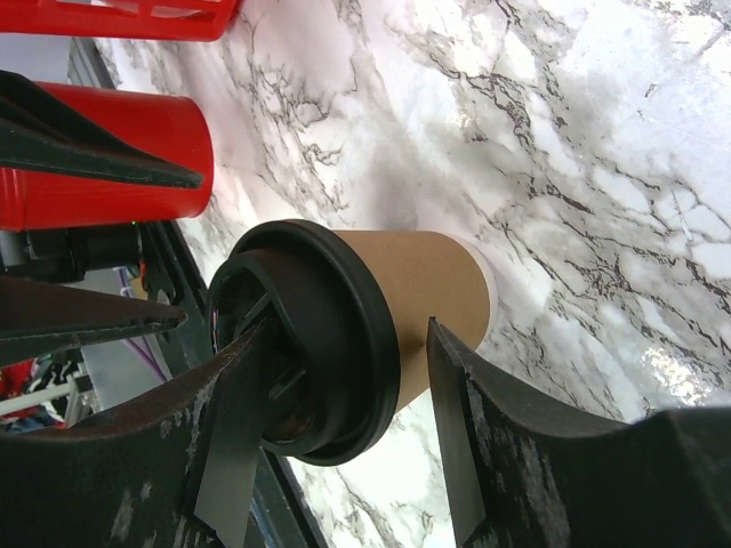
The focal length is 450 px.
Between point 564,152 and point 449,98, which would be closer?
point 564,152

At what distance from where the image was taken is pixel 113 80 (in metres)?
0.499

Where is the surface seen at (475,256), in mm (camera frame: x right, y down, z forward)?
(49, -9, 206)

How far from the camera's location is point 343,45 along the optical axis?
0.812 feet

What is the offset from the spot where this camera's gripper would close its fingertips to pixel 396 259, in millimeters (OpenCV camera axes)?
(16, -25, 6)

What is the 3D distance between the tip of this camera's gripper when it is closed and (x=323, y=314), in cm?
2.2

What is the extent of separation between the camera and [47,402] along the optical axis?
1.836 metres

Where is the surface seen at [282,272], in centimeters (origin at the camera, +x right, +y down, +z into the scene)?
(-2.6, -0.1, 13.5)

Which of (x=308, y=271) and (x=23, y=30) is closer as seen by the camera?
(x=308, y=271)

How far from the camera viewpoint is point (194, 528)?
0.081 meters

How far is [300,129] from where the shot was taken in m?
0.285

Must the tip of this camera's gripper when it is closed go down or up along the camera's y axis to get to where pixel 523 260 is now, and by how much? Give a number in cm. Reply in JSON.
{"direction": "up", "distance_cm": 2.6}

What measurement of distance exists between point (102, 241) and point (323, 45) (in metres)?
0.331

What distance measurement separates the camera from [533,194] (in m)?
0.187

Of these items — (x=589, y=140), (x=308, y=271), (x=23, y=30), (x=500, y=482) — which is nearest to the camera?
(x=500, y=482)

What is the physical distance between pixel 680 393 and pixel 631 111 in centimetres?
10.3

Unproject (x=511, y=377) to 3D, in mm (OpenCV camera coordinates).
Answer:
(31, 22, 98)

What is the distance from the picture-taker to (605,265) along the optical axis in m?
0.172

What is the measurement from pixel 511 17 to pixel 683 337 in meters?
0.140

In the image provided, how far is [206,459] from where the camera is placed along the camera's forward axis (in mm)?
86

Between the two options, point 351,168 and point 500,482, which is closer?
point 500,482

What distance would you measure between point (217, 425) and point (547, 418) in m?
0.064

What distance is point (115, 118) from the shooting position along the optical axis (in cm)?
32.0

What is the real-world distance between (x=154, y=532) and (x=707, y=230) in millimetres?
175

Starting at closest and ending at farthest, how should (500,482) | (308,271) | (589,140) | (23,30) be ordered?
(500,482), (308,271), (589,140), (23,30)

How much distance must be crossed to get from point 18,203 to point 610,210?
0.344 meters

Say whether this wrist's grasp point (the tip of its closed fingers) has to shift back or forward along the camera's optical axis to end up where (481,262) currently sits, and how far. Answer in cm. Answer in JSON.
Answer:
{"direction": "forward", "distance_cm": 5.6}
